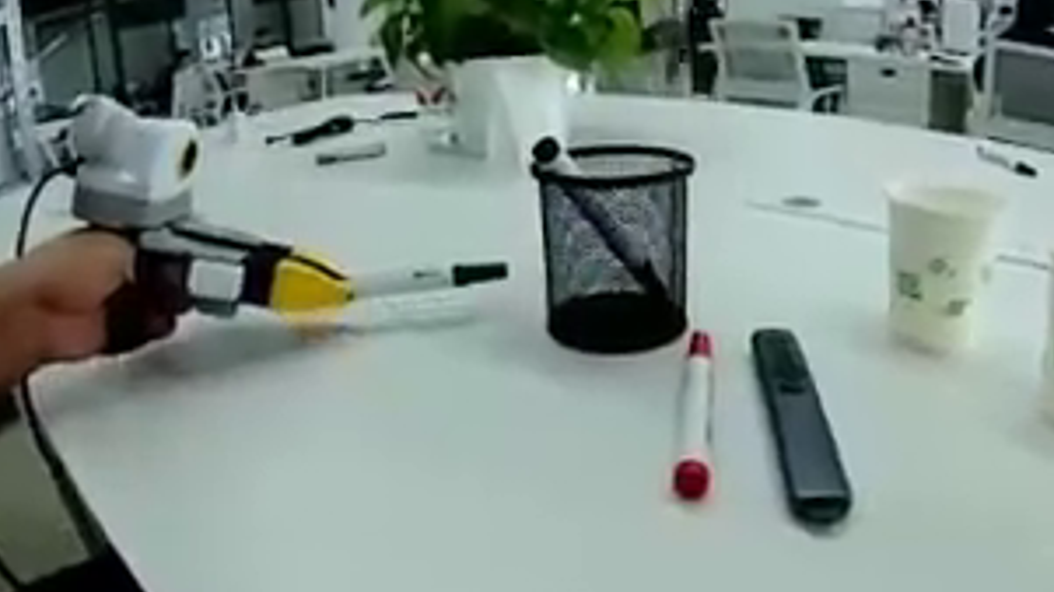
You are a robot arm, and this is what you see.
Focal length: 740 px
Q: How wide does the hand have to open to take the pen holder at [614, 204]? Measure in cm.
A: 7.4 cm
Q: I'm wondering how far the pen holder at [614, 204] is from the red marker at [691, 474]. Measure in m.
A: 0.150 m
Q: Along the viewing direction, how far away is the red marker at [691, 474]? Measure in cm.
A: 27.9 cm
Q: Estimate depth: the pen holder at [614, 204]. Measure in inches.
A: 14.3 in
